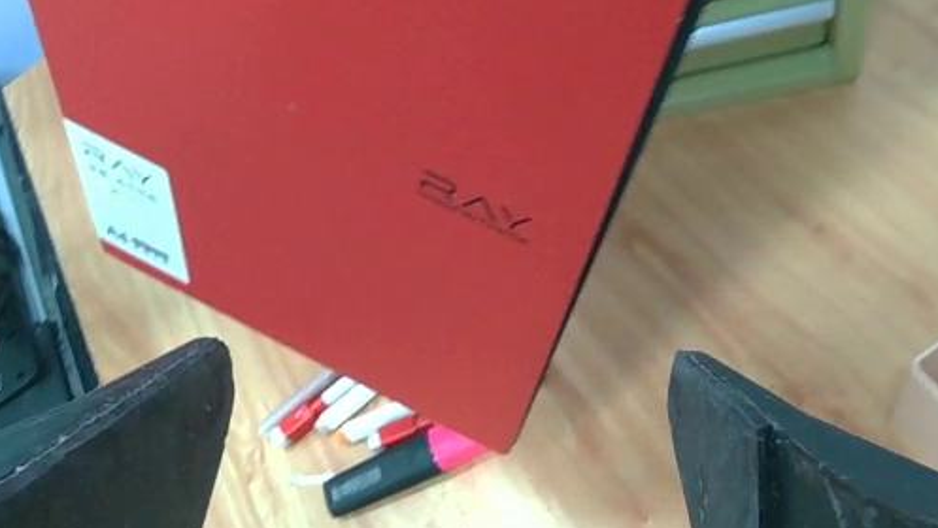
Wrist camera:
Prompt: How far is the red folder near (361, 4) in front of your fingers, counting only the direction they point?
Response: The red folder near (361, 4): 12.4 centimetres.

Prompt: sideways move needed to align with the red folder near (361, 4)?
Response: Something like 2.8 centimetres to the left.

